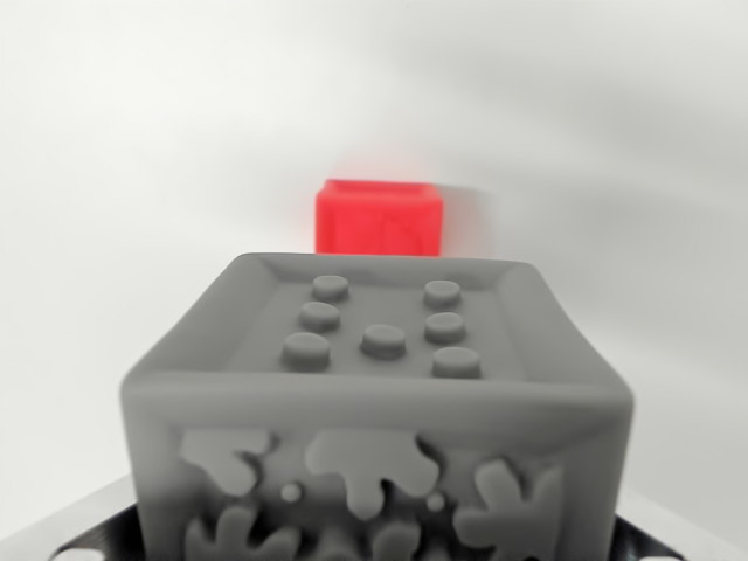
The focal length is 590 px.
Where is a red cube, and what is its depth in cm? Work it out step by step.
Position in the image: (365, 216)
Opposite edges: (317, 216), (442, 219)
Span in the image = √((442 - 317)² + (219 - 216)²) = 125 px
Physical span ≈ 5.3 cm
Distance = focal length · physical span / span in the image = 590 · 5.3 / 125 = 25.0 cm
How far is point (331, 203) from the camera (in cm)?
24.9
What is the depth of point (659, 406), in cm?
33.1
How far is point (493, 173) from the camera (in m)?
0.297
